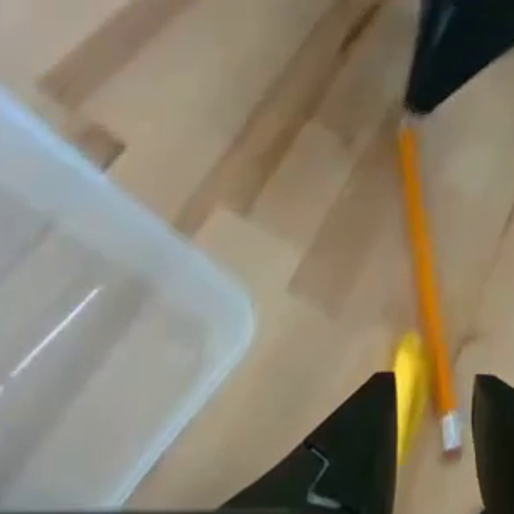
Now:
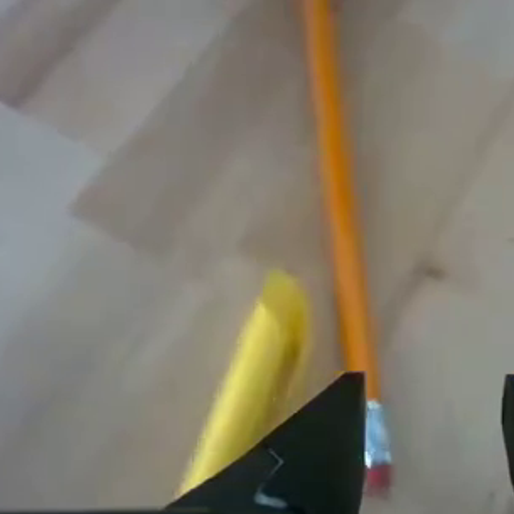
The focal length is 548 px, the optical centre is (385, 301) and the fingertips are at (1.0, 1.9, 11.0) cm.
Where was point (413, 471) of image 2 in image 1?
[468, 451]
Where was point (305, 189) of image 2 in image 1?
[409, 281]
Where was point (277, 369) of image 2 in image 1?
[414, 390]
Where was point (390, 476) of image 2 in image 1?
[460, 454]
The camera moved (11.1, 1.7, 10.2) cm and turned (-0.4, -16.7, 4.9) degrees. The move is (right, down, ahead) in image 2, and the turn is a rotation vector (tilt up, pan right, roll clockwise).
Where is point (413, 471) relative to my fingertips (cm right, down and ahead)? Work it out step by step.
Same point in image 1: (468, 451)
Lens distortion: small
Corrected for the turn = (468, 451) rotated by (0.4, 16.7, -4.9) degrees = (658, 446)
Parallax in x = 658 − 413 = 245 px
Pixels from centre = 658 − 385 = 273 px
Depth = (focal length × move right − pixels from centre × move ahead) / parallax = (548 × 11.1 − 273 × 10.2) / 245 = (6082.8 − 2784.6) / 245 = 3298.2 / 245 = 13.5 cm
Right of the camera = (x − centre x) × depth / focal length = (413 − 385) × 13.5 / 548 = 0.7 cm
Down from the camera = (y − centre y) × depth / focal length = (471 − 301) × 13.5 / 548 = 4.2 cm
Offset = (right, down, depth) − fingertips = (0.7, 4.2, 13.5) − (1.0, 1.9, 11.0) = (-0.3, 2.3, 2.5) cm
Between the fingers? no
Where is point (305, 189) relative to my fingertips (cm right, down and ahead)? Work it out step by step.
Same point in image 1: (409, 281)
Lens distortion: small
Corrected for the turn = (409, 281) rotated by (0.4, 16.7, -4.9) degrees = (574, 267)
Parallax in x = 574 − 305 = 269 px
Pixels from centre = 574 − 385 = 189 px
Depth = (focal length × move right − pixels from centre × move ahead) / parallax = (548 × 11.1 − 189 × 10.2) / 269 = (6082.8 − 1927.8) / 269 = 4155 / 269 = 15.4 cm
Right of the camera = (x − centre x) × depth / focal length = (305 − 385) × 15.4 / 548 = -2.2 cm
Down from the camera = (y − centre y) × depth / focal length = (189 − 301) × 15.4 / 548 = -3.1 cm
Offset = (right, down, depth) − fingertips = (-2.2, -3.1, 15.4) − (1.0, 1.9, 11.0) = (-3.2, -5.0, 4.4) cm
Between the fingers? no
